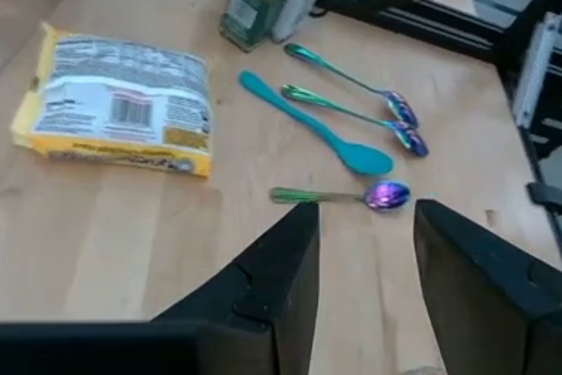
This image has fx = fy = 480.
**If the robot moves its gripper to the left, does the gripper head toward the turquoise spoon @ (318, 127)?
A: No
B: Yes**
B

**Is it more than 20cm in a straight line from the gripper's fingertips to the iridescent spoons @ (351, 82)?
A: Yes
B: No**
A

**Is a 20cm forward movement of the gripper going to overshoot the turquoise spoon @ (318, 127) with the fingertips?
A: No
B: Yes**
A

